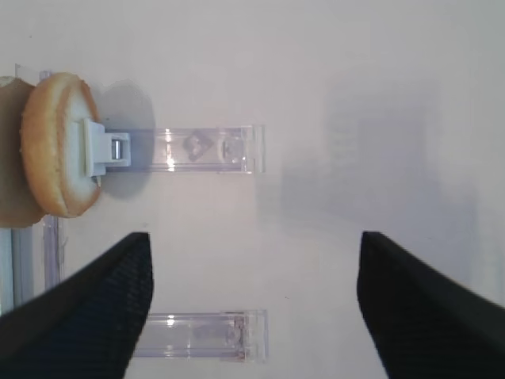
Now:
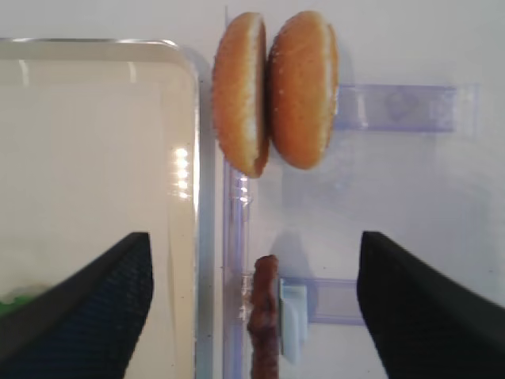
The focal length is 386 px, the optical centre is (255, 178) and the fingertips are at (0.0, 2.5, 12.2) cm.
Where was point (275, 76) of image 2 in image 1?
[19, 135]
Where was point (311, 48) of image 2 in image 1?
[35, 111]
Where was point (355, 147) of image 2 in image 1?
[159, 187]
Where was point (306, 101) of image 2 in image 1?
[32, 160]
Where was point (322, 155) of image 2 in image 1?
[63, 206]
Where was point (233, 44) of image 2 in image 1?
out of view
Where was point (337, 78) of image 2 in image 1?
[60, 138]
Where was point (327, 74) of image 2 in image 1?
[50, 135]
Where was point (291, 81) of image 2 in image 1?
[23, 141]
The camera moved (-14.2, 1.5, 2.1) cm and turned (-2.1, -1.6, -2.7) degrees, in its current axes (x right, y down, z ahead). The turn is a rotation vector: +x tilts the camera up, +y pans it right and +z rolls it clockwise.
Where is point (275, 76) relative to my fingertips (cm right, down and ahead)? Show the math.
Match in image 1: (19, 135)
Lens distortion: small
Corrected for the turn = (19, 135) rotated by (2.1, 1.6, 2.7) degrees = (35, 111)
Parallax in x = 35 − 275 = -240 px
Pixels from centre = 35 − 255 = -220 px
Depth = (focal length × move right − pixels from centre × move ahead) ÷ parallax = (386 × (-14.2) − (-220) × 2.1) ÷ (-240) = (-5481.2 − (-462)) ÷ (-240) = -5019.2 ÷ (-240) = 20.9 cm
Right of the camera = (x − centre x) × depth ÷ focal length = (275 − 255) × 20.9 ÷ 386 = 1.1 cm
Down from the camera = (y − centre y) × depth ÷ focal length = (76 − 178) × 20.9 ÷ 386 = -5.5 cm
Offset = (right, down, depth) − fingertips = (1.1, -5.5, 20.9) − (0.0, 2.5, 12.2) = (1.1, -8.0, 8.7) cm
If I closed now, would that point be between the fingertips? no
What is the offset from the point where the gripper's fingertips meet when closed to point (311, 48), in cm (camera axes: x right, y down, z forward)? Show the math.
Match in image 1: (35, 111)
Lens distortion: small
Corrected for the turn = (35, 111) rotated by (2.1, 1.6, 2.7) degrees = (51, 87)
Parallax in x = 51 − 311 = -260 px
Pixels from centre = 51 − 255 = -204 px
Depth = (focal length × move right − pixels from centre × move ahead) ÷ parallax = (386 × (-14.2) − (-204) × 2.1) ÷ (-260) = (-5481.2 − (-428.4)) ÷ (-260) = -5052.8 ÷ (-260) = 19.4 cm
Right of the camera = (x − centre x) × depth ÷ focal length = (311 − 255) × 19.4 ÷ 386 = 2.8 cm
Down from the camera = (y − centre y) × depth ÷ focal length = (48 − 178) × 19.4 ÷ 386 = -6.5 cm
Offset = (right, down, depth) − fingertips = (2.8, -6.5, 19.4) − (0.0, 2.5, 12.2) = (2.8, -9.0, 7.2) cm
If I closed now, would that point be between the fingertips? no
